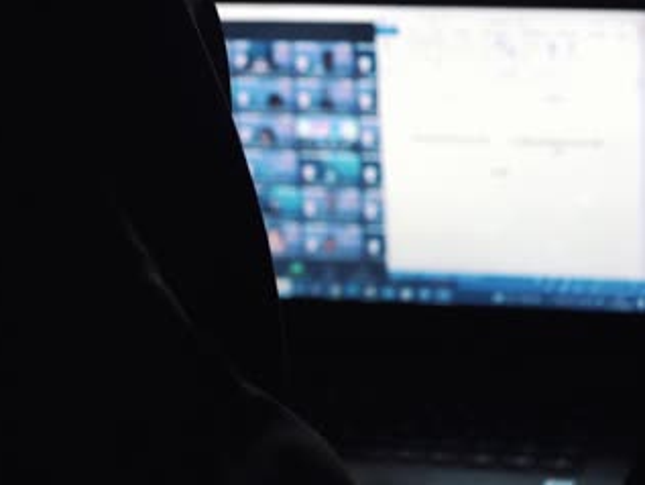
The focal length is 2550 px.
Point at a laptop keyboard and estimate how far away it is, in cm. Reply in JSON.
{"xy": [466, 443], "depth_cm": 163.7}
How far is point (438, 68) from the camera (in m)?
1.66
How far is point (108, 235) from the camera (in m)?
1.05
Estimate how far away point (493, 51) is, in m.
1.65
